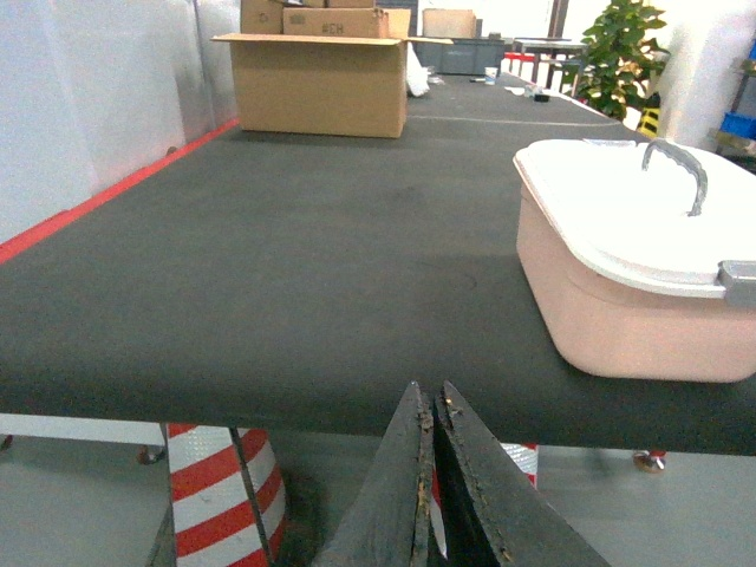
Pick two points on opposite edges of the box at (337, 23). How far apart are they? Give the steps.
Physical size ~ 27.2 cm
Edges: (284, 23), (388, 23)
Size in pixels = 388 - 284 = 104 px
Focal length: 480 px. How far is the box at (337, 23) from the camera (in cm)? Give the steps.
Depth = focal length * physical size / size in pixels = 480 * 27.2 / 104 = 125.5 cm
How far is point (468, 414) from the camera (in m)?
0.089
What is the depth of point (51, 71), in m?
0.795
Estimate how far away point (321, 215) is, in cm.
81.8
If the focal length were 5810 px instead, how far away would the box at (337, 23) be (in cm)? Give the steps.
Depth = focal length * physical size / size in pixels = 5810 * 27.2 / 104 = 1519.5 cm
